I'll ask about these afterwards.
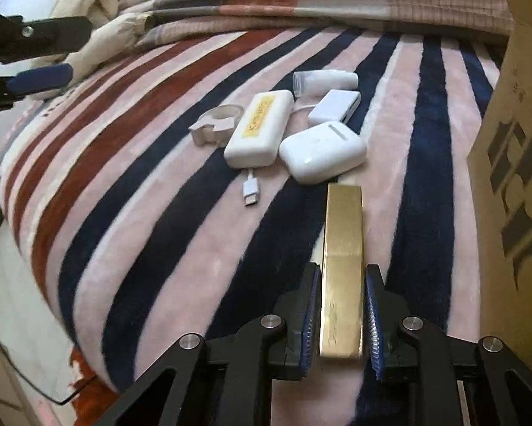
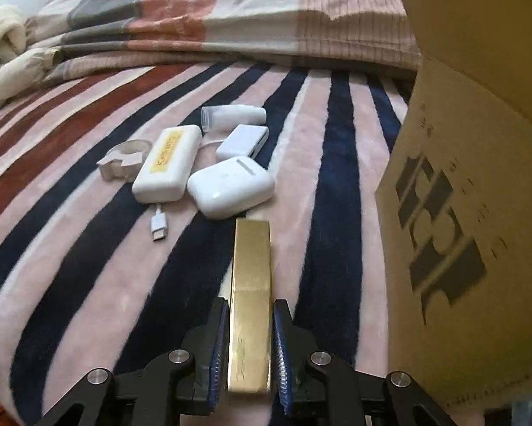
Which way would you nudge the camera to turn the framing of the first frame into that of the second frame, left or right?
Right.
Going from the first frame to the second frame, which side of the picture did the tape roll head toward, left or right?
Left.
